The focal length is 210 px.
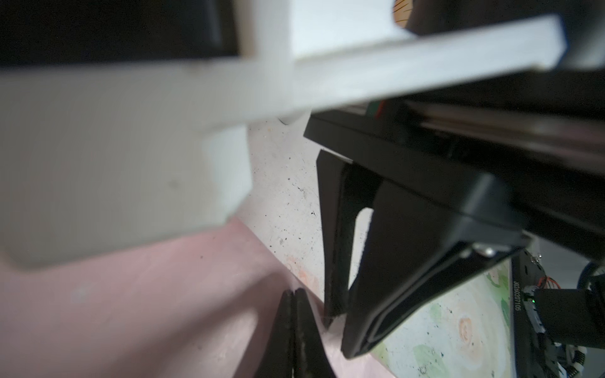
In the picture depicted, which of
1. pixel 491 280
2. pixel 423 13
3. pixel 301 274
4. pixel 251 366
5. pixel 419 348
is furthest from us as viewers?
pixel 491 280

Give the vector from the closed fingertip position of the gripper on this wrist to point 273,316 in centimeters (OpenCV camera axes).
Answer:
(-0.9, 0.5, 0.0)

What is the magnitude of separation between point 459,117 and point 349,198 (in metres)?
0.039

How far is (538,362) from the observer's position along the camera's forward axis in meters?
0.270

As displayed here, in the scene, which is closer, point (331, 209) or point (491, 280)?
point (331, 209)

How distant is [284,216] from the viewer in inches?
7.84

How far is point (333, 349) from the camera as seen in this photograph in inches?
3.93

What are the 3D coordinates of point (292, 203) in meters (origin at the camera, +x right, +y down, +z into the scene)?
(-0.003, 0.019, 0.208)

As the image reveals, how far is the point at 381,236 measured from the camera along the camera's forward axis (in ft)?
0.206

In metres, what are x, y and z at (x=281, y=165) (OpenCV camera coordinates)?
(-0.014, -0.016, 0.219)

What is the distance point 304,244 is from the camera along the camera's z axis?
0.198 m

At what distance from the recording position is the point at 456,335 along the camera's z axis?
24.1 cm

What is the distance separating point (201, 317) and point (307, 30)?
3.74 inches

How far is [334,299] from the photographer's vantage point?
92 millimetres

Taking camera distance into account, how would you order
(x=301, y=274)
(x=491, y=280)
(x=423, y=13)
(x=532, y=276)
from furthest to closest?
1. (x=532, y=276)
2. (x=491, y=280)
3. (x=301, y=274)
4. (x=423, y=13)

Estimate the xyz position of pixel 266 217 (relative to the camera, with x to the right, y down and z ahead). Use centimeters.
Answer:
(-2.6, 3.0, 19.1)

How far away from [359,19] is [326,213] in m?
0.061

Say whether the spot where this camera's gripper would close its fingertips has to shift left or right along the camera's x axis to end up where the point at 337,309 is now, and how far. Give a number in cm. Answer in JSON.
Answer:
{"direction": "right", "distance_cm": 2.0}

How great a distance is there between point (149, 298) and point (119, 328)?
0.41 inches

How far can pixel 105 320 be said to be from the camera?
0.230ft

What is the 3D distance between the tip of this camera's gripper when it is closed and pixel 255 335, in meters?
0.019

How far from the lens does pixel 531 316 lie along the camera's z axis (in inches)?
11.55

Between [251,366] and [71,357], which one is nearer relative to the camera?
[71,357]

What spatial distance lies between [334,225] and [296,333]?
1.44 inches

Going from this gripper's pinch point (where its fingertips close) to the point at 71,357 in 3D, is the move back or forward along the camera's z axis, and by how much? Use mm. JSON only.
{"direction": "back", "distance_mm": 30}

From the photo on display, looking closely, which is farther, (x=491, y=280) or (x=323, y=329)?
(x=491, y=280)

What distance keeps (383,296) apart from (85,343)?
0.094 metres
